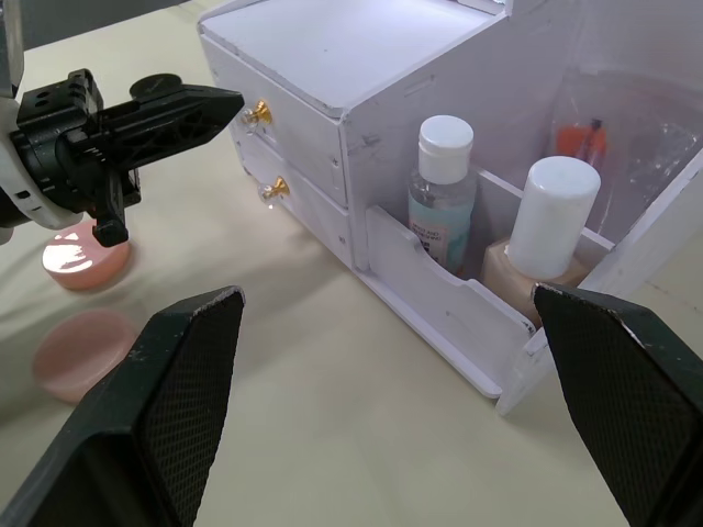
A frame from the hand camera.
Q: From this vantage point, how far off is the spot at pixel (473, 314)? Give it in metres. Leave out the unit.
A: 0.199
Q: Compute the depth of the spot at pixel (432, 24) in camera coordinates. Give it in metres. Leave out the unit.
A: 0.242
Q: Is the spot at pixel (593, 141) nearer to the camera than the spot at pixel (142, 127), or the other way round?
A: spot at pixel (142, 127)
